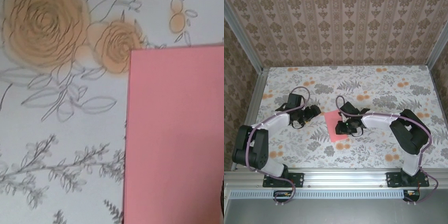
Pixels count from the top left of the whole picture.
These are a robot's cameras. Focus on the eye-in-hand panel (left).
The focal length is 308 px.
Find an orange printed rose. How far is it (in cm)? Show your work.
Position in the image: (117, 42)
Edge pixels: (104, 66), (131, 24)
Span in the image = √((131 − 104)² + (66 − 24)²) = 50 px
Real span ≈ 2.6 cm
Depth = focal length × real span / span in the image = 308 × 2.6 / 50 = 16.0 cm
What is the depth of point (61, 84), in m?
0.140
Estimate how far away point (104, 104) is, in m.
0.156
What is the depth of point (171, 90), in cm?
18.3
